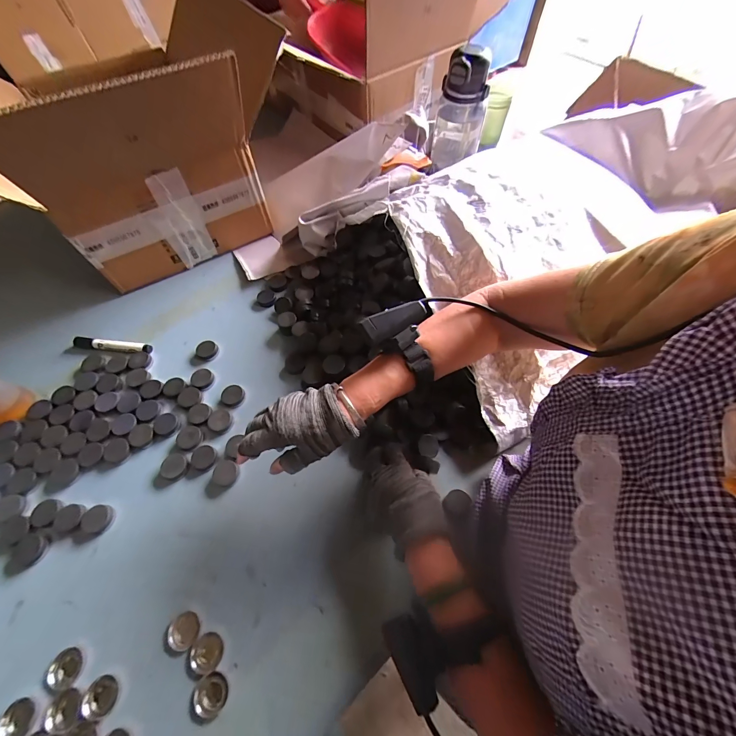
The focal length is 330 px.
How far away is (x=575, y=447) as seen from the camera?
255mm

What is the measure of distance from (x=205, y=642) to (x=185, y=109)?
65.6 centimetres

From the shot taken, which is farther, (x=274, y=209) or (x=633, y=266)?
(x=274, y=209)

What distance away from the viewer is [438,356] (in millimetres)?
369

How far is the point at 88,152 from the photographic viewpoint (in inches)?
17.08

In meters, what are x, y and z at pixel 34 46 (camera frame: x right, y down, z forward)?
(-1.332, -1.285, 1.333)

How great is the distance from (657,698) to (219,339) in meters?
0.609

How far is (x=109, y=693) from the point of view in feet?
1.135

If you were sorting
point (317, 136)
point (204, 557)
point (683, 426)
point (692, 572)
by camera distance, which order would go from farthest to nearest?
1. point (317, 136)
2. point (204, 557)
3. point (683, 426)
4. point (692, 572)

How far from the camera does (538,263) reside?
1.573 feet

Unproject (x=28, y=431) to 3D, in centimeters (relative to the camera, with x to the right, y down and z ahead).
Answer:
(-49.4, 9.2, 48.7)

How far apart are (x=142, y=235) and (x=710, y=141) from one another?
0.990 metres

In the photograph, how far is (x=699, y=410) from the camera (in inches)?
7.71

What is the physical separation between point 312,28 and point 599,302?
3.278 ft

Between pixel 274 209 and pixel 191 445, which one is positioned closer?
pixel 191 445

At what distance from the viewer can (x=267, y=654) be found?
359 mm

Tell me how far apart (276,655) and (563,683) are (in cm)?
28.7

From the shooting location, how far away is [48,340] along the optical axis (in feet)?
1.932

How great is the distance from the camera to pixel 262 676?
13.76 inches

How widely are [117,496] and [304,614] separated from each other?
0.944ft

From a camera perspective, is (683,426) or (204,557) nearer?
(683,426)

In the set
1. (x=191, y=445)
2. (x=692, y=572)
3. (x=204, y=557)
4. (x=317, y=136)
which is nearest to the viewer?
(x=692, y=572)

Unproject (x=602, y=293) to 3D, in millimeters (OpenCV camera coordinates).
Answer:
(195, -62, 279)
